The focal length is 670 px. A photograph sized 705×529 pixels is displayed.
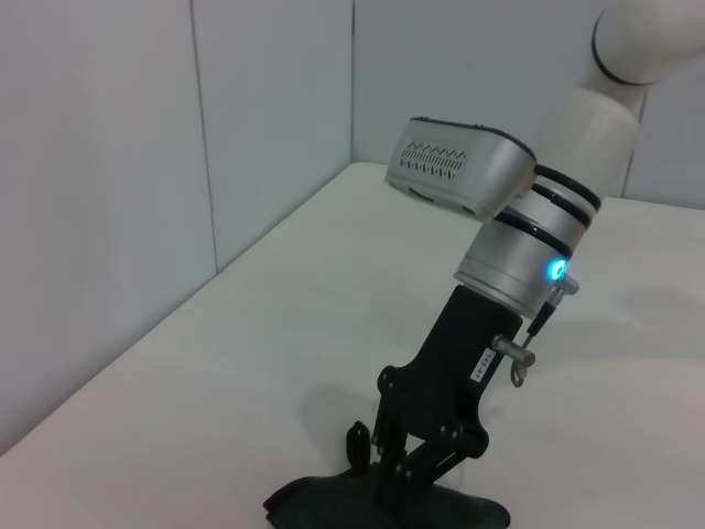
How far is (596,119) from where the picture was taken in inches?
16.14

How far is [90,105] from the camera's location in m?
0.514

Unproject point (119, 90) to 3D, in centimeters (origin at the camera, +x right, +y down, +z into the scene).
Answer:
(-18.0, -14.1, 53.9)

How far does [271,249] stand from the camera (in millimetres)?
787

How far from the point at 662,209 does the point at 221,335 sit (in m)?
0.627

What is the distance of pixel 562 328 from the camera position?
25.77 inches

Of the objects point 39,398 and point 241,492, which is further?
point 39,398

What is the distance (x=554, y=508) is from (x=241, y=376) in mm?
270

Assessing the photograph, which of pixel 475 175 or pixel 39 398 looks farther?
pixel 39 398

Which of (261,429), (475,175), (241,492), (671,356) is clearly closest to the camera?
(475,175)

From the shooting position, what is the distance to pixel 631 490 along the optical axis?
47.8 cm

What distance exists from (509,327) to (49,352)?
0.354 meters

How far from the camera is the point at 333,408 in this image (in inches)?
21.52

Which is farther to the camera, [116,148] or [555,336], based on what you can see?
[555,336]

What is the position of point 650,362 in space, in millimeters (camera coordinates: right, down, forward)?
(276, 85, 613)

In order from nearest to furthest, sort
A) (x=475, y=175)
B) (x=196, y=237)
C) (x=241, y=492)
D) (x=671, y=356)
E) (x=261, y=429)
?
(x=475, y=175)
(x=241, y=492)
(x=261, y=429)
(x=671, y=356)
(x=196, y=237)

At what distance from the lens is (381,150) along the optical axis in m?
1.031

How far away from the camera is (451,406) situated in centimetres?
40.6

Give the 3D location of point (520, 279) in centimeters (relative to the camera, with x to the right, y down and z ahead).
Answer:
(10.6, 0.7, 40.8)

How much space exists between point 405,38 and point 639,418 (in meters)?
0.607

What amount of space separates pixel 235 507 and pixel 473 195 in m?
0.264

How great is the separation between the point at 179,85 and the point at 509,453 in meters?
0.420

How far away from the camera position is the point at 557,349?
62.5cm
